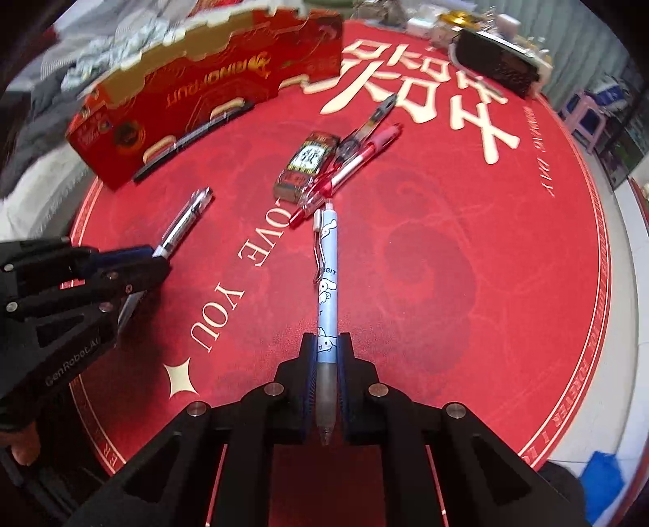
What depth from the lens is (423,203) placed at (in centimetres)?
16.0

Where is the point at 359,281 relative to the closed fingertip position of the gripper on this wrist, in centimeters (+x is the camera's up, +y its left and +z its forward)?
(3.4, -1.7, 1.1)

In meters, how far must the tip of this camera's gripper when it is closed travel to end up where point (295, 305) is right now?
0.029

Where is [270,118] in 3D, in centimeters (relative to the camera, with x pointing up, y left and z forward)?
(15.0, 5.3, 19.7)

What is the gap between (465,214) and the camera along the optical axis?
158 mm

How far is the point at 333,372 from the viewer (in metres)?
0.110

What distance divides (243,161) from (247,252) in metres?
0.083

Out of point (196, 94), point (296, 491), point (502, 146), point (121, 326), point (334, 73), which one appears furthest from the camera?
point (334, 73)

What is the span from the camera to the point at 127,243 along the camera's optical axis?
0.498 feet

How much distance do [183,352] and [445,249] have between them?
0.174m

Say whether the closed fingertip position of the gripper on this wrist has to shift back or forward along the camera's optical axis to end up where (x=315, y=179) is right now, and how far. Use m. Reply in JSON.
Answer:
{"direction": "forward", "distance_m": 0.027}

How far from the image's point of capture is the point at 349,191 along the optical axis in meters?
0.163

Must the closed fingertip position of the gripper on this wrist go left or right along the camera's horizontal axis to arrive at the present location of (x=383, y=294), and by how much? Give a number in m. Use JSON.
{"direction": "right", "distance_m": 0.031}

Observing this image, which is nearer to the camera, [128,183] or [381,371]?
[381,371]

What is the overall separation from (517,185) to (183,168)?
11.96 inches

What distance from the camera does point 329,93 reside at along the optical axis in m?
0.214

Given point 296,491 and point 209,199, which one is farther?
point 209,199

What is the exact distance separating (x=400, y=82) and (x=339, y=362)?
1.049 feet

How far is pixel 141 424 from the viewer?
0.351 feet

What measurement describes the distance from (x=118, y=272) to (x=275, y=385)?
0.331 feet

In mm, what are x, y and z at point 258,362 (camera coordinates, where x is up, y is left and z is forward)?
(-45, 36, 125)

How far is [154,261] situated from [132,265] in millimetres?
17

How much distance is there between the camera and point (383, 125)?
0.631 feet

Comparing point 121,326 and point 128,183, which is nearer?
point 121,326

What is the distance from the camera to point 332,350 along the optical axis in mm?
114

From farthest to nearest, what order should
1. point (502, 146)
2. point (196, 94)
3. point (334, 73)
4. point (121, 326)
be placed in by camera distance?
point (334, 73) → point (502, 146) → point (196, 94) → point (121, 326)

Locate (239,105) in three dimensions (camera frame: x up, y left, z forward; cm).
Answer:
(17.3, 8.9, 19.7)
